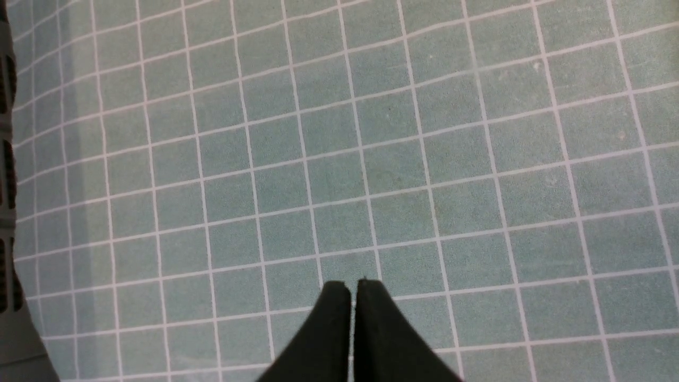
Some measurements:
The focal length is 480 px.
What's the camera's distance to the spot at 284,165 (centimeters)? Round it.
roughly 39 centimeters

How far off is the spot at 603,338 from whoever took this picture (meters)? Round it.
roughly 0.32 meters

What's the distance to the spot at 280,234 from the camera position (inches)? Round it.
roughly 15 inches

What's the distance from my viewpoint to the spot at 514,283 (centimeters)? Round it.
roughly 33 centimeters

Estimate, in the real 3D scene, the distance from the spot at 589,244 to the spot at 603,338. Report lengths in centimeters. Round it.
roughly 6 centimeters

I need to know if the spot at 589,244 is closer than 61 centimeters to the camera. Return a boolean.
true

